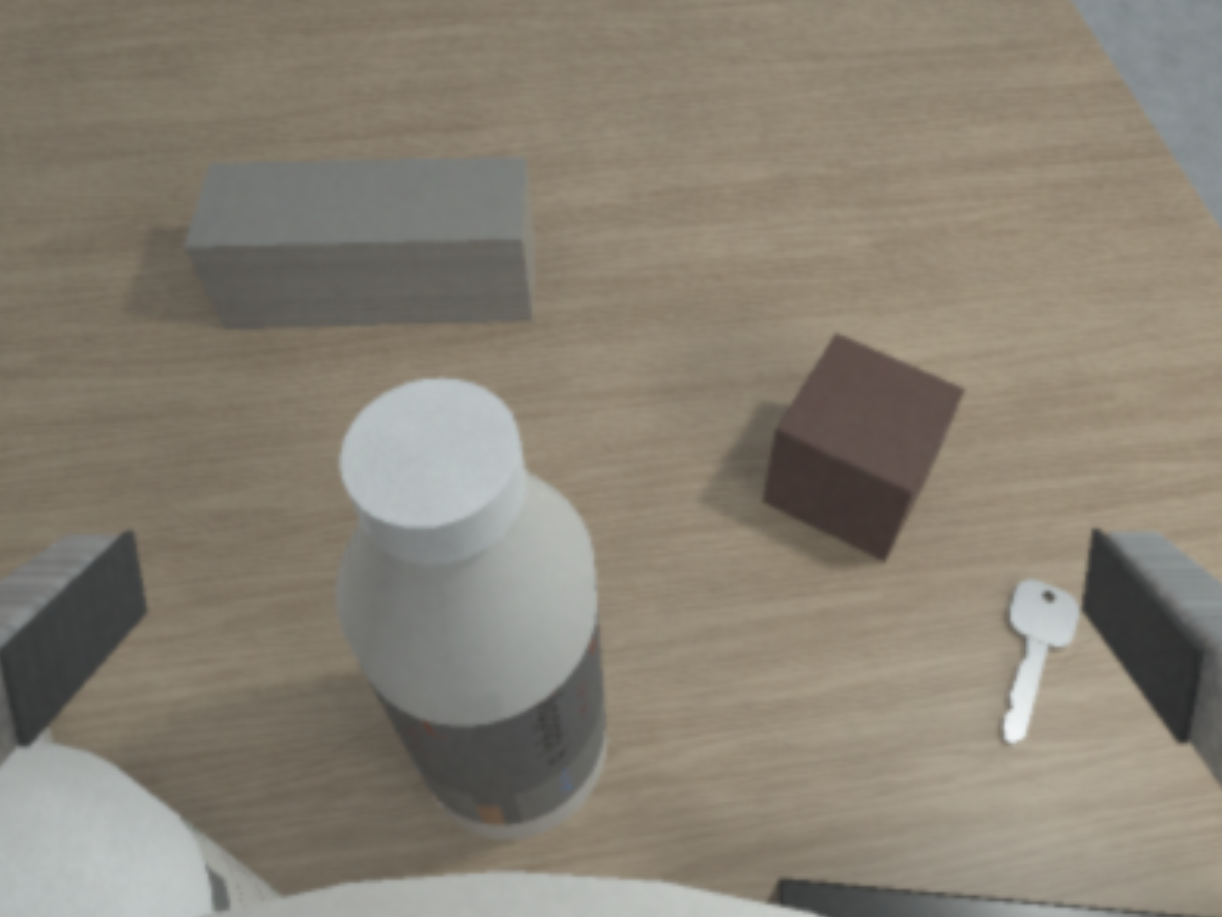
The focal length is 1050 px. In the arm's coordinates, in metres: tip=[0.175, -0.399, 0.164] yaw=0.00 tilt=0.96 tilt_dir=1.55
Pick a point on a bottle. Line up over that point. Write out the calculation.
Bottle: pixel (474, 607)
Spot straight below the gripper: (628, 909)
Gap right in the image ~ -0.027 m
Gap up in the image ~ 0.026 m
Image right, in the arm's axes = (cos(yaw), sin(yaw)) = (cos(0.00), sin(0.00)) = (1.000, 0.000)
Image up, in the arm's axes = (-sin(yaw), cos(yaw)) = (0.000, 1.000)
Move = gap right * image right + gap up * image up = -0.027 * (1.000, 0.000) + 0.026 * (0.000, 1.000) = (-0.027, 0.026) m
Target = tip + move = (0.175, -0.399) + (-0.027, 0.026) = (0.148, -0.373) m
Length of the move = sqrt((-0.027)**2 + 0.026**2) = 0.037 m
Lined up before the move (within 0.02 m)? 0.037 >= 0.02, so no
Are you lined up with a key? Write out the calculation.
Key: pixel (1040, 638)
Spot straight below the gripper: (628, 909)
Gap right in the image ~ 0.123 m
Gap up in the image ~ 0.072 m
Image right, in the arm's axes = (cos(yaw), sin(yaw)) = (cos(0.00), sin(0.00)) = (1.000, 0.000)
Image up, in the arm's axes = (-sin(yaw), cos(yaw)) = (0.000, 1.000)
Move = gap right * image right + gap up * image up = 0.123 * (1.000, 0.000) + 0.072 * (0.000, 1.000) = (0.123, 0.072) m
Target = tip + move = (0.175, -0.399) + (0.123, 0.072) = (0.298, -0.327) m
Length of the move = sqrt(0.123**2 + 0.072**2) = 0.143 m
Lined up (within 0.02 m)? 0.143 >= 0.02, so no
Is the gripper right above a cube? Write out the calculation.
Cube: pixel (859, 446)
Spot straight below the gripper: (628, 909)
Gap right in the image ~ 0.067 m
Gap up in the image ~ 0.115 m
Image right, in the arm's axes = (cos(yaw), sin(yaw)) = (cos(0.00), sin(0.00)) = (1.000, 0.000)
Image up, in the arm's axes = (-sin(yaw), cos(yaw)) = (0.000, 1.000)
Move = gap right * image right + gap up * image up = 0.067 * (1.000, 0.000) + 0.115 * (0.000, 1.000) = (0.067, 0.115) m
Target = tip + move = (0.175, -0.399) + (0.067, 0.115) = (0.242, -0.284) m
Length of the move = sqrt(0.067**2 + 0.115**2) = 0.133 m
Lined up (within 0.02 m)? 0.133 >= 0.02, so no
